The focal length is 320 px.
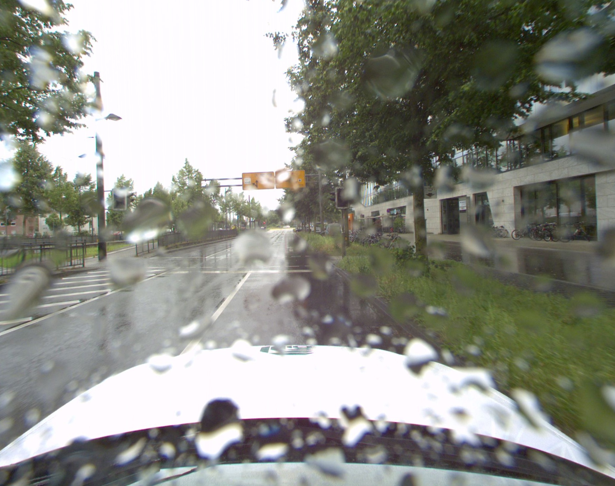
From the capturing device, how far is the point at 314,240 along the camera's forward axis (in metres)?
23.4

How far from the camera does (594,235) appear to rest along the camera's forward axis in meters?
18.6

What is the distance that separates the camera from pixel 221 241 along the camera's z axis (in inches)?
1312

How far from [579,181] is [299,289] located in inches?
896

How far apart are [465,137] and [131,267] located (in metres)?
12.2

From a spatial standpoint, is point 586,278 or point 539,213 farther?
point 539,213

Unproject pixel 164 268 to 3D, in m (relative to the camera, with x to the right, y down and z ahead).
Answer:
(-5.38, 0.93, 11.37)

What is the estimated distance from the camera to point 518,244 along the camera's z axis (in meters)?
17.7

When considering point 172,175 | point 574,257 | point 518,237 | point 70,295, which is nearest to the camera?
point 70,295

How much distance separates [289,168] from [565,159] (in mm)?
24967

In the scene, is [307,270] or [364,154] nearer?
[307,270]

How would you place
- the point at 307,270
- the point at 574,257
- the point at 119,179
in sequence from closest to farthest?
1. the point at 307,270
2. the point at 574,257
3. the point at 119,179

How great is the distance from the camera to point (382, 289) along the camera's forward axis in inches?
258

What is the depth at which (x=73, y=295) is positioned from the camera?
23.2 ft

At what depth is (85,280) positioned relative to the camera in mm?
9045

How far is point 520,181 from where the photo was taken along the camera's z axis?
75.6 ft

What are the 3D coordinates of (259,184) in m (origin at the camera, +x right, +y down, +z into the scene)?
(-4.98, -5.84, 31.47)

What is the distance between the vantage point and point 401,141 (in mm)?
7860

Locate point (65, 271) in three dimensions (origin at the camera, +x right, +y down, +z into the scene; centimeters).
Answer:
(-801, 91, 981)

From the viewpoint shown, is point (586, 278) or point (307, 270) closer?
point (586, 278)

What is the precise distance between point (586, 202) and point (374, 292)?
25620 millimetres

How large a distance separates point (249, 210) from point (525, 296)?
65093 mm

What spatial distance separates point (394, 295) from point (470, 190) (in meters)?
26.7
